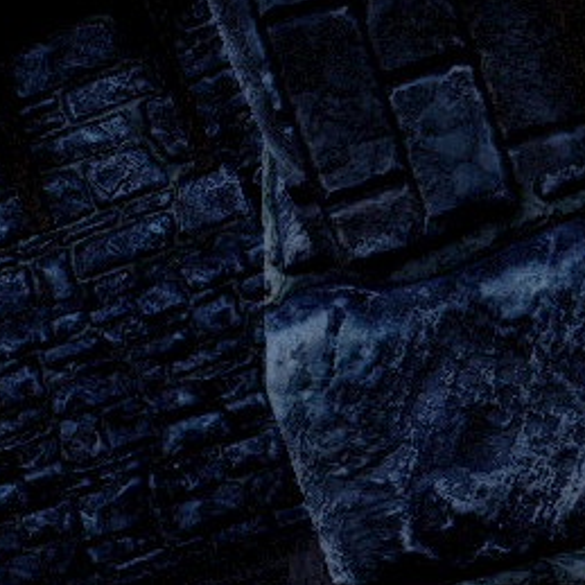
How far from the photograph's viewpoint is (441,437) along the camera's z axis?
1.31m

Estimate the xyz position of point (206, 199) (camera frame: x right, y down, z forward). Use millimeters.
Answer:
(-935, -1036, 7829)

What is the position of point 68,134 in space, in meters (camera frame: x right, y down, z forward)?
(-2.49, -1.78, 7.92)

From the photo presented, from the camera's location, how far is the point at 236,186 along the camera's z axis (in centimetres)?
780

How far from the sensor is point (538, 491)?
4.25 feet

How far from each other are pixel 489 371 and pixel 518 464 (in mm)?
168

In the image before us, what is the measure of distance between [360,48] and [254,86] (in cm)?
20

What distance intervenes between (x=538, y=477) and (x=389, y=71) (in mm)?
762

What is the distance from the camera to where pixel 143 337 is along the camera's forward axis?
7.60m

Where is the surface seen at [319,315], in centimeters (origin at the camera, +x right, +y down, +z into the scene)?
(5, 4, 133)

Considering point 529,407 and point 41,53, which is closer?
point 529,407

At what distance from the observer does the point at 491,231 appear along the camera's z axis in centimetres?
129

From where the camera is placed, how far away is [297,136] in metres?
1.28

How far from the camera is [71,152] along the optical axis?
792 cm

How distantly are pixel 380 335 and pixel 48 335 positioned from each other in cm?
700

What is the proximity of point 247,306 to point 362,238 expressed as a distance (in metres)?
6.20

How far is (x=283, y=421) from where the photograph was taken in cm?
142

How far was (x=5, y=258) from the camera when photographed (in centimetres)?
802

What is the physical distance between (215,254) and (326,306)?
21.4ft
